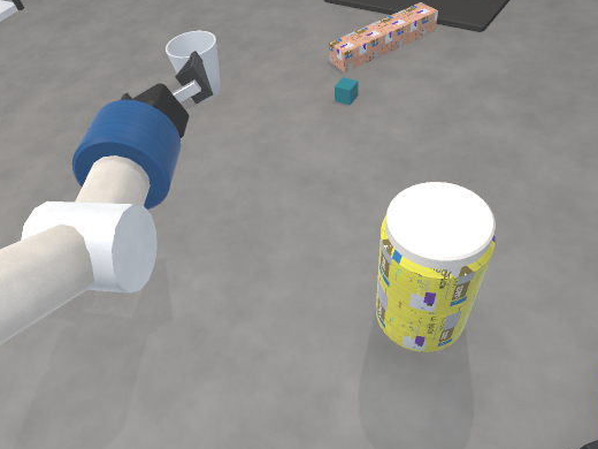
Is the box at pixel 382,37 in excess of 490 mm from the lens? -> Yes.
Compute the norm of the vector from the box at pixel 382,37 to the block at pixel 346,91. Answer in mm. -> About 144 mm.
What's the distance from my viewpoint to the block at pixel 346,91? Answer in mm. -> About 698 mm.
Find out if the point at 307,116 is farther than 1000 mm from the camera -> No.
